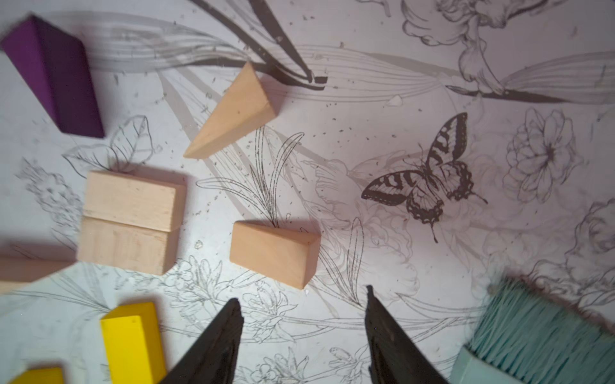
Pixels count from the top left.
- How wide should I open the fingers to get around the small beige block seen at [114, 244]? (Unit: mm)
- 28 millimeters.
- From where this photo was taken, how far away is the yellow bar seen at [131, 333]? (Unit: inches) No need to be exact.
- 6 inches.
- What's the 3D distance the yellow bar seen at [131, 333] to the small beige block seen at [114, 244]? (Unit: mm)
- 60 millimeters.
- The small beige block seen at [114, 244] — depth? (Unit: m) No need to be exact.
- 0.15 meters.
